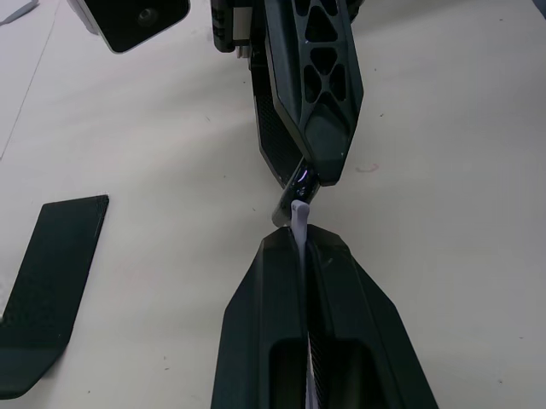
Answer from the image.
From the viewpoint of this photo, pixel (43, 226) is 0.259m away.
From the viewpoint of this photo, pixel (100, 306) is 0.207m away.
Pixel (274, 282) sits 0.067m from the camera.
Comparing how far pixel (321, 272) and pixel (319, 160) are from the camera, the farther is pixel (319, 160).
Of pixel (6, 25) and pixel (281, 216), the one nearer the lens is pixel (281, 216).
